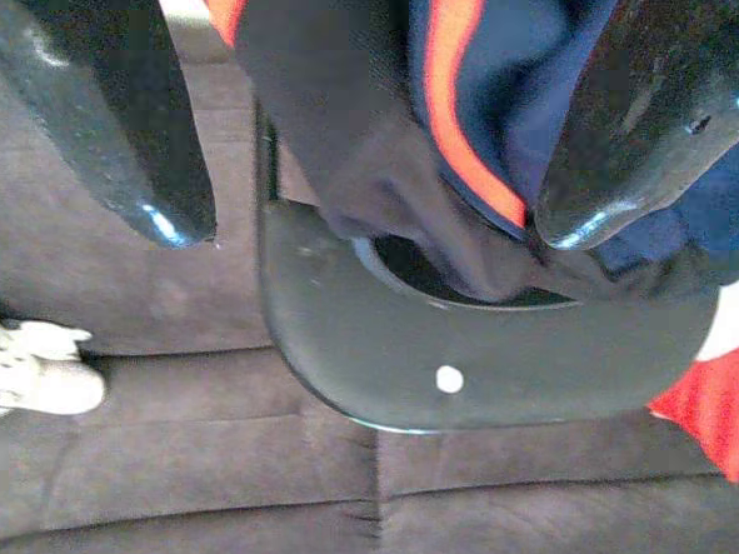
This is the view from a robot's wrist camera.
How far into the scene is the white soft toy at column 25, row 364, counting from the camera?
Looks like 78.2 cm.
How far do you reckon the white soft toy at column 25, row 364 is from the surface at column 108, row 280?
I'd say 23.6 cm.
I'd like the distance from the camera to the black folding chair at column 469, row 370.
About 40.2 cm from the camera.
